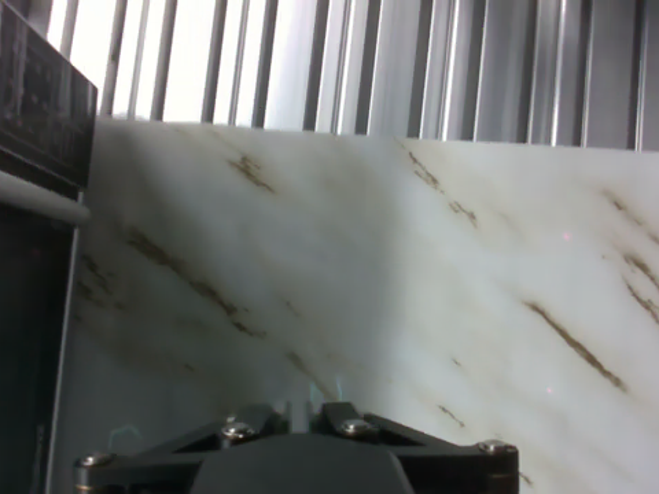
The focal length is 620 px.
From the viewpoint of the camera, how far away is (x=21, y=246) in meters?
0.38

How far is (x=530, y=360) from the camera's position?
45.7 centimetres

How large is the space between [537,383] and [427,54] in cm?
26.1

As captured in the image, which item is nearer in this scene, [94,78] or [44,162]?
[44,162]

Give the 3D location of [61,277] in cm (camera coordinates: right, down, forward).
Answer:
(-18.7, 2.2, 42.7)

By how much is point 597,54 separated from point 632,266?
16.4cm

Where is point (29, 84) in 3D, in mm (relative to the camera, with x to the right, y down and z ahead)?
(-178, -96, 363)

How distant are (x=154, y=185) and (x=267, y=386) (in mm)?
176

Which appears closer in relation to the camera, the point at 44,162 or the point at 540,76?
the point at 44,162

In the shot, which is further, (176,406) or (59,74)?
(176,406)

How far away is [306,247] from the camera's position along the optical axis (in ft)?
1.54

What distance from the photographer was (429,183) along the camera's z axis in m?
0.47

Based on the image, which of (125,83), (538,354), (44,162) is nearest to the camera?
(44,162)

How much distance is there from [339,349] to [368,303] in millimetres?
40

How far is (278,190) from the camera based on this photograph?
1.560ft

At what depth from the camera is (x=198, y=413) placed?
45.8 cm

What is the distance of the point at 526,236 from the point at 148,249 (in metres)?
0.28

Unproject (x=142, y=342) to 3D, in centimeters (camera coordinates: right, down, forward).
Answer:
(-14.2, 7.2, 46.6)

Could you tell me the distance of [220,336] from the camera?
18.32 inches

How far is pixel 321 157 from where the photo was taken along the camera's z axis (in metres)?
0.48

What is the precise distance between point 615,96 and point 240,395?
361 mm

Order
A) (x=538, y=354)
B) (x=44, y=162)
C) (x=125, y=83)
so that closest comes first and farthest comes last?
(x=44, y=162) → (x=538, y=354) → (x=125, y=83)

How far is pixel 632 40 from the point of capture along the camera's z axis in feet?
1.59
